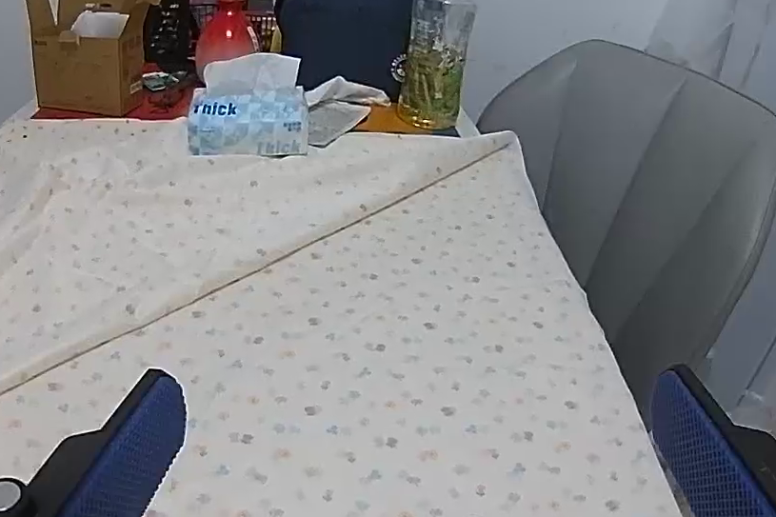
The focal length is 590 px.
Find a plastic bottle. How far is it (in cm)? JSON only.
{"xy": [435, 56], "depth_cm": 76.4}
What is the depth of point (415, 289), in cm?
48.2
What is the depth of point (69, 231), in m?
0.460
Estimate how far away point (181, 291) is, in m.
0.417
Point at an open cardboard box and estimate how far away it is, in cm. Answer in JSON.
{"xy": [88, 54], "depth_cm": 67.0}
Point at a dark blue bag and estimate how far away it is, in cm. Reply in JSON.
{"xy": [350, 18], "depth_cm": 80.2}
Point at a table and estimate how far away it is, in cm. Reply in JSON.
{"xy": [319, 361], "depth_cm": 39.4}
